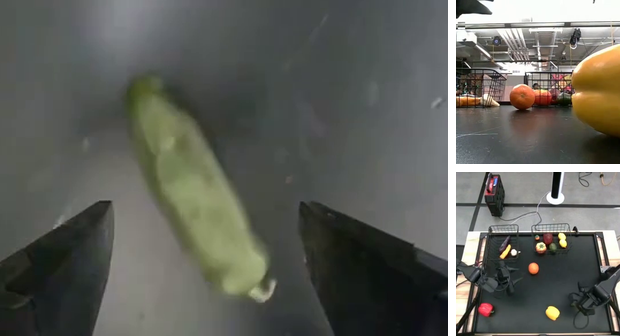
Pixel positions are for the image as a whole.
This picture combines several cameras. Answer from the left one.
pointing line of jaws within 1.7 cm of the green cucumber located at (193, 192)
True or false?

false

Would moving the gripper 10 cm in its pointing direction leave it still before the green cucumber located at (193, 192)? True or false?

false

